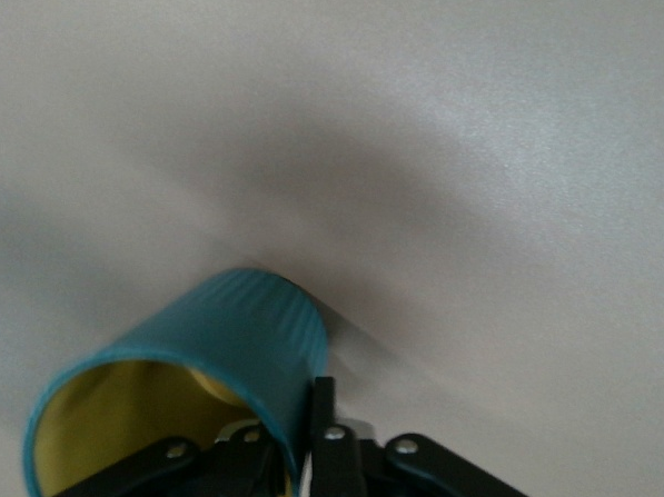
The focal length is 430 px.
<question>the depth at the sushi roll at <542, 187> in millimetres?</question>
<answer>I don't see the sushi roll anywhere in the frame.</answer>
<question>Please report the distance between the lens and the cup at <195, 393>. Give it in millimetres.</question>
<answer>Roughly 206 mm</answer>
